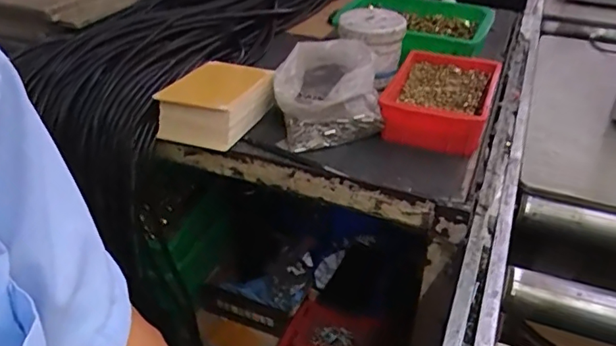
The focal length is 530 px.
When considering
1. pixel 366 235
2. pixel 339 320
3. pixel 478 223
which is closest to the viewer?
pixel 478 223

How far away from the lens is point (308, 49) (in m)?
0.701

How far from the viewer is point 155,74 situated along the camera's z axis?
715mm

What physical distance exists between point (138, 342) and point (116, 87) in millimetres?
438

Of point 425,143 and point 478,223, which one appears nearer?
point 478,223

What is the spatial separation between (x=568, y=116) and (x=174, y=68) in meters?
0.622

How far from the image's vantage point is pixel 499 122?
2.480 ft

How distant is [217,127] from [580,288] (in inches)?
16.59

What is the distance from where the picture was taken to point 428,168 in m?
0.669

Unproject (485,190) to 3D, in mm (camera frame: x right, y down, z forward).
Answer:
(210, 21, 626)

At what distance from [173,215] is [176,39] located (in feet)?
1.102

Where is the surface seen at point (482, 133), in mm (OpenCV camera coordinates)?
(210, -48, 636)

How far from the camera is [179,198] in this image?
989 millimetres

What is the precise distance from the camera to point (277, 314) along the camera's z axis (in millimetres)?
890

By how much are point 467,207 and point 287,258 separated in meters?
0.492

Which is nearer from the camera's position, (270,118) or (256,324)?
(270,118)

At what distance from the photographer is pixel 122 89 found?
708 mm

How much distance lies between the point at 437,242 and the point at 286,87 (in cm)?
27.8

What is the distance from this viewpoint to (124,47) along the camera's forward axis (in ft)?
2.478

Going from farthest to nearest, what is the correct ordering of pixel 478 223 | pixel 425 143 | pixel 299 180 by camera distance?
pixel 425 143, pixel 299 180, pixel 478 223

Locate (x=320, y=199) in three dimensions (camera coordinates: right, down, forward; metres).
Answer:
(0.015, 0.032, 0.633)

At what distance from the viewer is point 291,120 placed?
668 mm

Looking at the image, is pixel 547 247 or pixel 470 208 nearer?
pixel 470 208
